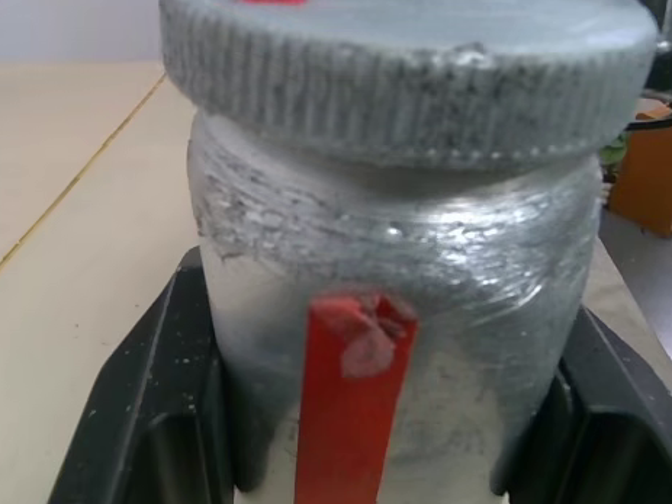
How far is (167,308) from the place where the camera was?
7.0 centimetres

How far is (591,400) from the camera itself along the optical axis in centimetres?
6.3

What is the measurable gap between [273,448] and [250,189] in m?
0.03

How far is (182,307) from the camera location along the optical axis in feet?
0.23

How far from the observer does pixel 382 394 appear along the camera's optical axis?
2.29 inches

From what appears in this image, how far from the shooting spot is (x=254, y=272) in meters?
0.06

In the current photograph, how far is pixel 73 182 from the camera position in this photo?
435mm

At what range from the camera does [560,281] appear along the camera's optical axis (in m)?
0.06

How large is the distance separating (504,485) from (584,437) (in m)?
0.01

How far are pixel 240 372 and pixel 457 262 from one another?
0.088 ft

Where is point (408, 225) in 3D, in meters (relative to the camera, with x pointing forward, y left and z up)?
(0.052, -0.007, 0.002)

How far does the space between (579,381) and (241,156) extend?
4.4 cm

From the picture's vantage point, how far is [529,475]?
0.07 metres

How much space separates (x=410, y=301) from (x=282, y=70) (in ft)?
0.08

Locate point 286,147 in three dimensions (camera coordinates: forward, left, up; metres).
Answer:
(0.052, 0.005, 0.010)

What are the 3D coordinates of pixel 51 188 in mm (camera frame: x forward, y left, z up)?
(426, 220, 49)

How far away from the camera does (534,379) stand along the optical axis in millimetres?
63

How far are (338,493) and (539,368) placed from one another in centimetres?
2.6
